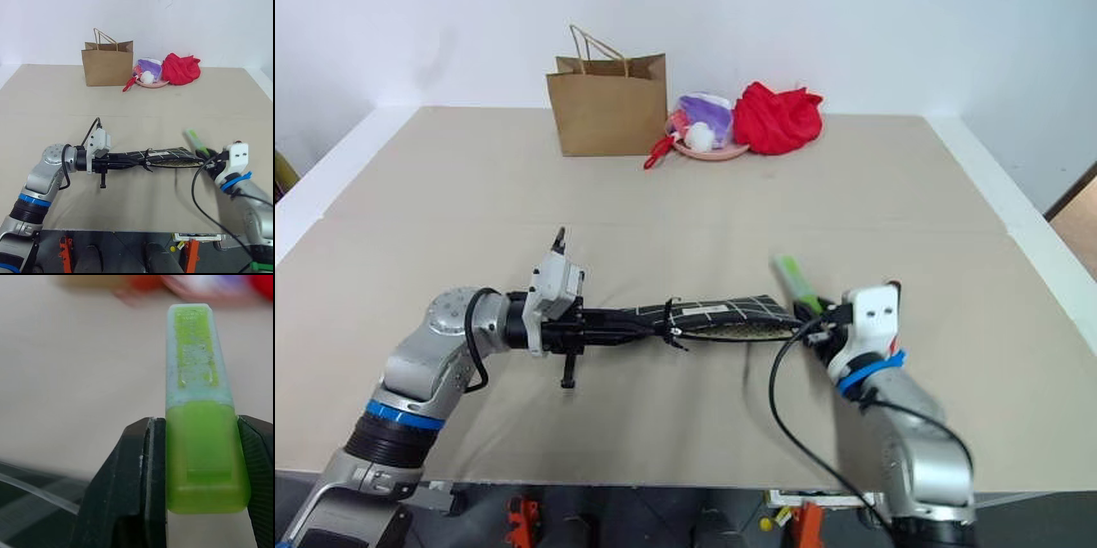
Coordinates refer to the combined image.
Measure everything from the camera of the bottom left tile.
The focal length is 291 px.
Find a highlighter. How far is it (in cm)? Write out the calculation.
Location: (200, 405)
Edges: (166, 409), (233, 408)
Size in pixels = √((233 − 166)² + (409 − 408)²) = 67 px
Real size ≈ 2.2 cm
Depth = focal length × real size / size in pixels = 291 × 2.2 / 67 = 9.6 cm
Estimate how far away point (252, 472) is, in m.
0.07
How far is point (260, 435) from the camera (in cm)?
7.7
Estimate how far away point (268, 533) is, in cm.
6.7
